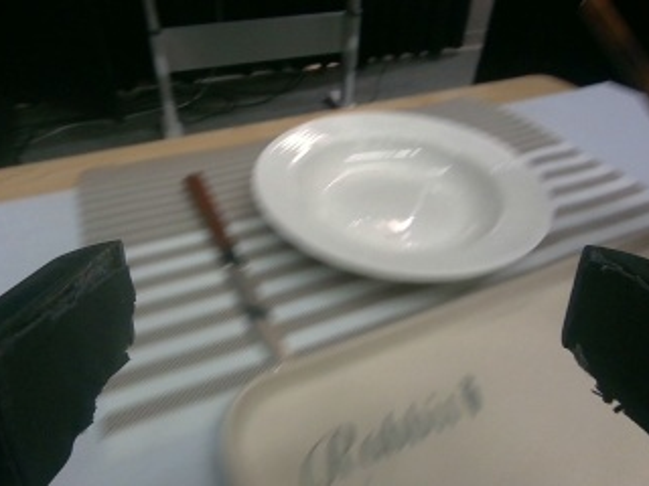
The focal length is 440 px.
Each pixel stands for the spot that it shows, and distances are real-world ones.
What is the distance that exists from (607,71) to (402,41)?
1.518 meters

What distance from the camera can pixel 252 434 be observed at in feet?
0.680

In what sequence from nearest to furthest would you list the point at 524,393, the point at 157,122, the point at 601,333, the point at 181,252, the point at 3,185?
1. the point at 601,333
2. the point at 524,393
3. the point at 181,252
4. the point at 3,185
5. the point at 157,122

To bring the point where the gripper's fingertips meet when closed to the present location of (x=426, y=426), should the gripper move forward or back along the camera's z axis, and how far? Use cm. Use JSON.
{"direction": "forward", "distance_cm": 10.3}

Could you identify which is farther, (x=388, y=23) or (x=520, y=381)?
(x=388, y=23)

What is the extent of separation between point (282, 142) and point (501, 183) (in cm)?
17.4

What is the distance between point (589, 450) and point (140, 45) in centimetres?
210.7

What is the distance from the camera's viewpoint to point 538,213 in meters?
0.302

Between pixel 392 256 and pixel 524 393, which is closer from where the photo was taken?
pixel 524 393

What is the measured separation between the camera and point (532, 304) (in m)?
0.280

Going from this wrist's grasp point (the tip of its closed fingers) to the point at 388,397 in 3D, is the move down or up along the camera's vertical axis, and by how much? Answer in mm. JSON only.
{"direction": "down", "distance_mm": 72}

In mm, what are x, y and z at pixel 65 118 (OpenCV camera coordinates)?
(-1017, -491, 1682)

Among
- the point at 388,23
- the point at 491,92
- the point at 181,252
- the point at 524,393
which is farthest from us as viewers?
the point at 388,23

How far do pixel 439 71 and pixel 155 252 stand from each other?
2.366 meters

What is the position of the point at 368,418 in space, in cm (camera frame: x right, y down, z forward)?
(2.1, 8.6, 21.7)

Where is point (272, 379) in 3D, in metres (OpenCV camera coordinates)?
(-0.026, 0.069, 0.221)

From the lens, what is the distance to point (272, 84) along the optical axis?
2.138 meters

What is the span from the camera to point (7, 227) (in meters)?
0.317

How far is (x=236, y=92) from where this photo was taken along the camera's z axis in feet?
6.724

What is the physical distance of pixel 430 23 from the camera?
2.400 metres

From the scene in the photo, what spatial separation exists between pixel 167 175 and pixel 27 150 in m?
1.585

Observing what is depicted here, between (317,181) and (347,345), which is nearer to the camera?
(347,345)

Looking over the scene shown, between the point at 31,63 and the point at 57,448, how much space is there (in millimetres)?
1920

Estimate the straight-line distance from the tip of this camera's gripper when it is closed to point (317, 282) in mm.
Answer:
175

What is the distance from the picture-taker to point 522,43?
4.326ft

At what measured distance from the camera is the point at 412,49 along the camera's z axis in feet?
8.091

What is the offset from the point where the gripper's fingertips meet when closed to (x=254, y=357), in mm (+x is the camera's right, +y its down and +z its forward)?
(-44, 56, 130)
